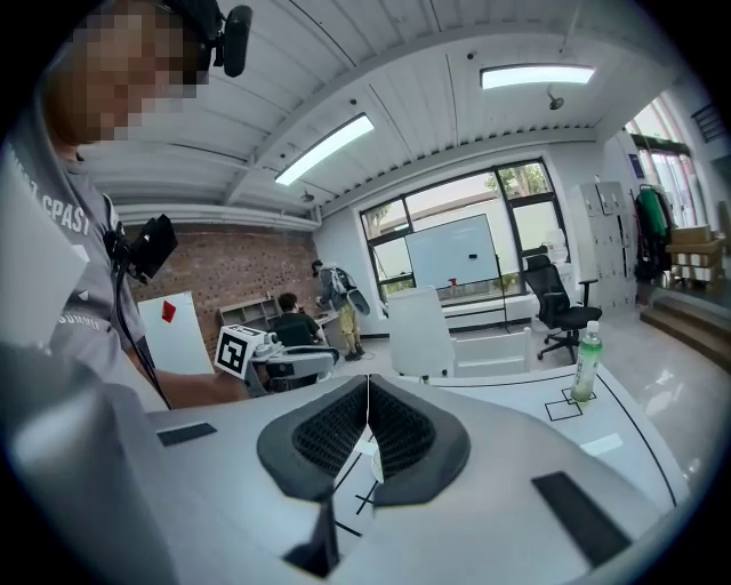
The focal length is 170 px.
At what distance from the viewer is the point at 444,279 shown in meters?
2.334

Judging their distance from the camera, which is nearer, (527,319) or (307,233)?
(527,319)

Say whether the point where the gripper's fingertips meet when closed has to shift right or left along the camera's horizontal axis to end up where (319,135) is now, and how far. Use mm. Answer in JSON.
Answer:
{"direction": "left", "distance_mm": 512}

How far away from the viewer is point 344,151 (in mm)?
1869

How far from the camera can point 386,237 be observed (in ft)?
10.682

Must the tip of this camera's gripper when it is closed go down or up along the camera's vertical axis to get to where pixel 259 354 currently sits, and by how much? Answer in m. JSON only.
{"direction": "down", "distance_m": 0.040}

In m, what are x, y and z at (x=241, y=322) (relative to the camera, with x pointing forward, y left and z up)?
(2.095, 1.746, -0.410)

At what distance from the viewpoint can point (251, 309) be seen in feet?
7.402

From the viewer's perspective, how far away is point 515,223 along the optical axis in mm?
2128

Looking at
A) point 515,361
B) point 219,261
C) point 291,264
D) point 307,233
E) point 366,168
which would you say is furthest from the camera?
point 307,233

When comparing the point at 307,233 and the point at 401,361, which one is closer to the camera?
the point at 401,361

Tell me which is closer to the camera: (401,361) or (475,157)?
(401,361)

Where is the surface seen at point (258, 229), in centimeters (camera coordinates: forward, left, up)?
(257.6, 184.0, 110.3)

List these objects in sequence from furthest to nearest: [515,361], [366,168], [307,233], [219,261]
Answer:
[307,233]
[366,168]
[219,261]
[515,361]

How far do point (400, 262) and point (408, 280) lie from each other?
390 millimetres

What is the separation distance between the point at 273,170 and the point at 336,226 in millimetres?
1738

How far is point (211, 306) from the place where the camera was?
1.806 m

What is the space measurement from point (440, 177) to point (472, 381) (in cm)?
309.2

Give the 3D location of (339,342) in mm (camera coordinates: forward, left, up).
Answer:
(3244, 513, -942)

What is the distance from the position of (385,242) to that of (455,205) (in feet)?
4.796

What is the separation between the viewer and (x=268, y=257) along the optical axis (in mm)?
2697

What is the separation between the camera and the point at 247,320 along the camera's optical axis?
210.2cm

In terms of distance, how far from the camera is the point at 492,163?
79.81 inches

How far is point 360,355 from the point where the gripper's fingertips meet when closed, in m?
2.918

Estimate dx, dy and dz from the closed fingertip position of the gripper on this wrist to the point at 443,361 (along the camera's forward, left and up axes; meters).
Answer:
(0.248, -0.180, -0.100)

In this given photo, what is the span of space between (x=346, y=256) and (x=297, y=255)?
3.260 ft

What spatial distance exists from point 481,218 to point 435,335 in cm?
237.1
